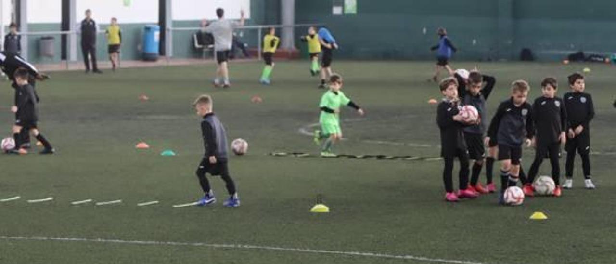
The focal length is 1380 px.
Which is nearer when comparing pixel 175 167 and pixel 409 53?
pixel 175 167

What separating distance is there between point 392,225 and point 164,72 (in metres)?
31.4

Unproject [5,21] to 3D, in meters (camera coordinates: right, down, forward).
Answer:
(-9.91, -3.62, 45.28)

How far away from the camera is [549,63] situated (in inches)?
2074

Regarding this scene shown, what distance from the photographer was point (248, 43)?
187 feet

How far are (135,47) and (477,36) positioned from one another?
1392cm

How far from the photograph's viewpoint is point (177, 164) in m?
19.3

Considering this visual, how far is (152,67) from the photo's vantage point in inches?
1874

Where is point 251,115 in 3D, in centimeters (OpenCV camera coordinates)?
(-114, -34, 2803)

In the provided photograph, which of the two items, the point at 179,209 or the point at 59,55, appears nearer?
the point at 179,209

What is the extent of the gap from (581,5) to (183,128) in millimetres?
33054

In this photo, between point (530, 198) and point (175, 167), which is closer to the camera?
point (530, 198)

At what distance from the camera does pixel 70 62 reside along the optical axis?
4822 centimetres

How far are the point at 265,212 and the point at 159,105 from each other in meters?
16.5

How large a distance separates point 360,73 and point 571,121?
28.2 m

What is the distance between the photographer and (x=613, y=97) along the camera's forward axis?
1318 inches

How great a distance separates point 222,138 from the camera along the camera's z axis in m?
15.1

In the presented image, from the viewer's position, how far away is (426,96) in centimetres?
3400

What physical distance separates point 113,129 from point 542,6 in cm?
3370

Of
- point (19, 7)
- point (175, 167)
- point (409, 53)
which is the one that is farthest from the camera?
point (409, 53)

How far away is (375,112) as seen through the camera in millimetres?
28953

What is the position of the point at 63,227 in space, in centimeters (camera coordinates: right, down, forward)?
(-241, 94, 1360)

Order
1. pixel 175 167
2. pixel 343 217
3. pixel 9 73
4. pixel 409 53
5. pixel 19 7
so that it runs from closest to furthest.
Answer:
1. pixel 343 217
2. pixel 175 167
3. pixel 9 73
4. pixel 19 7
5. pixel 409 53
